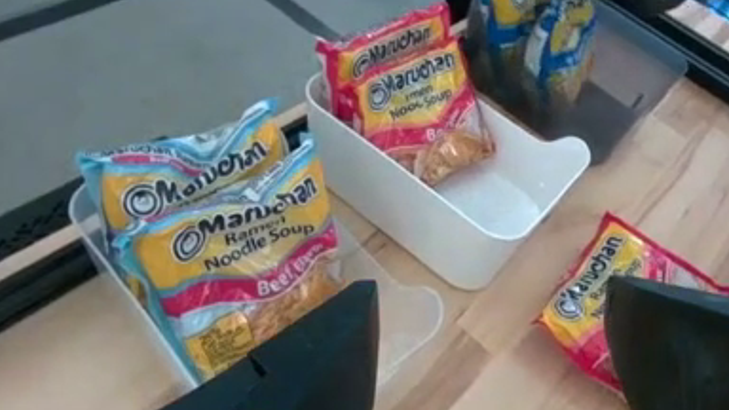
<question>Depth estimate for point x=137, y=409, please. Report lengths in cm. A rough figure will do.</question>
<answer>38</answer>
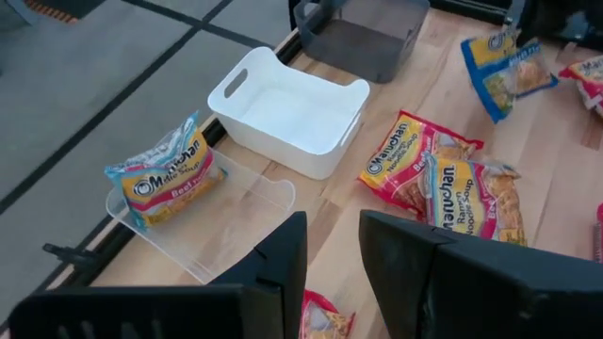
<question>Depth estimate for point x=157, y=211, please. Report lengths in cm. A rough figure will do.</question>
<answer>37</answer>
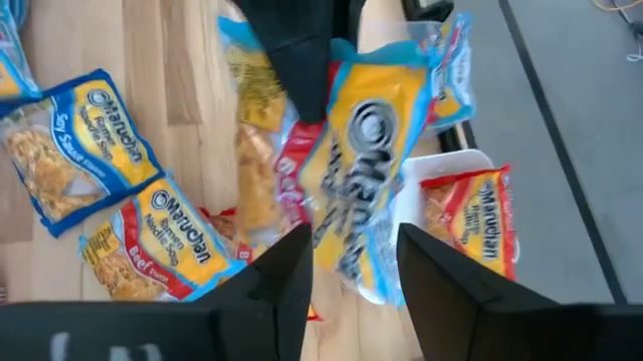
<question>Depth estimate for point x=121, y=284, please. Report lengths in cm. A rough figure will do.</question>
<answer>29</answer>
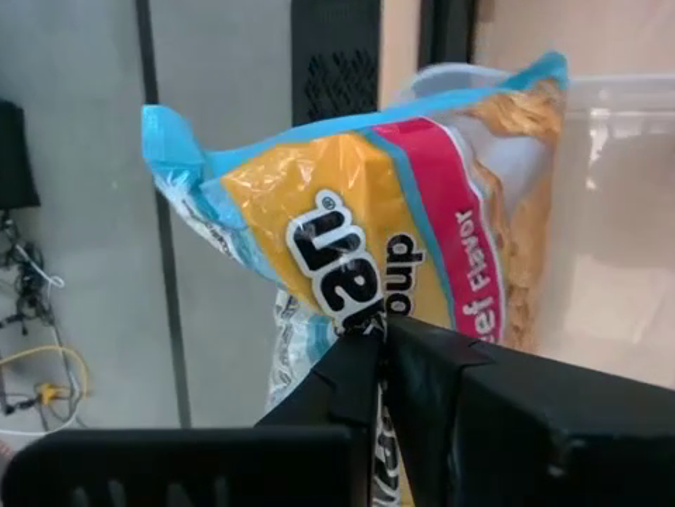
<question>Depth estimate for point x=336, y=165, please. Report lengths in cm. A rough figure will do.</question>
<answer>10</answer>
